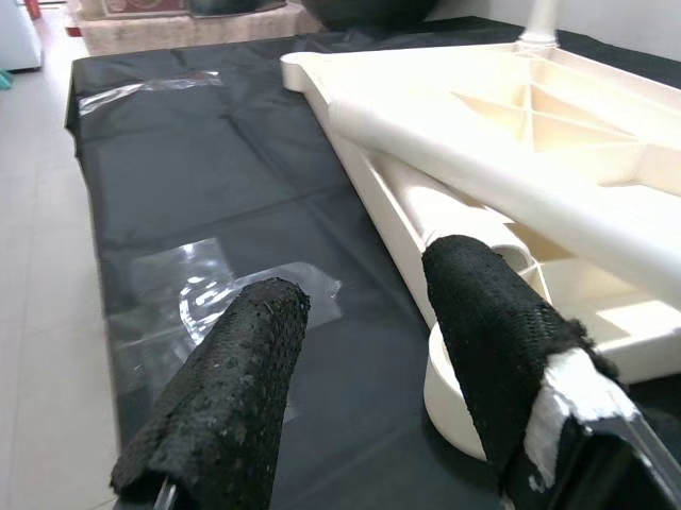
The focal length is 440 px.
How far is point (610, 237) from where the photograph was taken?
0.180m

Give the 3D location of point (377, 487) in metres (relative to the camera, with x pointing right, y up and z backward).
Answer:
(0.011, -0.084, -0.155)

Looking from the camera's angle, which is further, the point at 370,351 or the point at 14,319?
the point at 14,319

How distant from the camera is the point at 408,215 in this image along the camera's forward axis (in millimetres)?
229

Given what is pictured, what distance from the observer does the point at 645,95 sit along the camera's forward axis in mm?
356

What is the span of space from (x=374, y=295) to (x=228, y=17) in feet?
3.012

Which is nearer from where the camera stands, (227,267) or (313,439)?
(313,439)

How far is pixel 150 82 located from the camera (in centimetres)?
51.1

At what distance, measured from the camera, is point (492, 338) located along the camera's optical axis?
0.227ft

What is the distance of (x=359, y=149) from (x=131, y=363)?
185mm

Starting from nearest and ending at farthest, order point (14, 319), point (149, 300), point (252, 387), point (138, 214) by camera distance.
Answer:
1. point (252, 387)
2. point (149, 300)
3. point (138, 214)
4. point (14, 319)

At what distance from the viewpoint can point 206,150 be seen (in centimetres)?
37.1

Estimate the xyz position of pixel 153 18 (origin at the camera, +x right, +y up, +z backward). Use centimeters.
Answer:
(-39.1, 48.0, -88.2)

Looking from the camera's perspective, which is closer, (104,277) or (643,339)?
(643,339)

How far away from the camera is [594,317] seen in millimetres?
213

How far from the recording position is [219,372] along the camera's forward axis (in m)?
0.062

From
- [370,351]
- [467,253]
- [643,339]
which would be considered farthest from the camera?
[370,351]

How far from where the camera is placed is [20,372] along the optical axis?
3.064ft

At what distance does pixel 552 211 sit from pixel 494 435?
15.0 centimetres

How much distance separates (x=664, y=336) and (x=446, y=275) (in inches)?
5.25

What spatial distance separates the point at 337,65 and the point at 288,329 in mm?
409

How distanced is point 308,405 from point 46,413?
3.062 feet

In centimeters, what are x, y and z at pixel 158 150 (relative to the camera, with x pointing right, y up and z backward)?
(-16.2, 8.9, -37.5)
